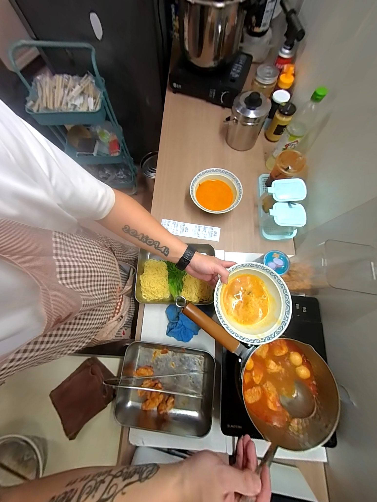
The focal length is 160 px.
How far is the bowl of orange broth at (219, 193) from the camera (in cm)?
61.5
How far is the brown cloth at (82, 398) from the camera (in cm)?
51.0
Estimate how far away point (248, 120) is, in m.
0.60
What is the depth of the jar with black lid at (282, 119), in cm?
68.7
